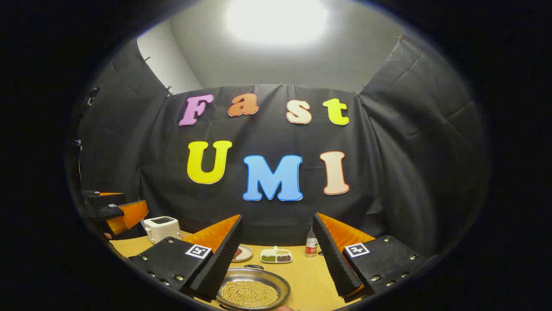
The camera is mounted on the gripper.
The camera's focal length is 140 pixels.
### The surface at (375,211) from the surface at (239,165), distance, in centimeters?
Looks like 92cm.

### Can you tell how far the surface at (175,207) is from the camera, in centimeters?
About 73cm from the camera.

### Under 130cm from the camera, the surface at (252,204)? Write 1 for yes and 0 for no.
1

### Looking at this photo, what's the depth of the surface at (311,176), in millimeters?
809mm, roughly.

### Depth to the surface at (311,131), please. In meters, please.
0.89m.

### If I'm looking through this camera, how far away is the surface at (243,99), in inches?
Approximately 38in.

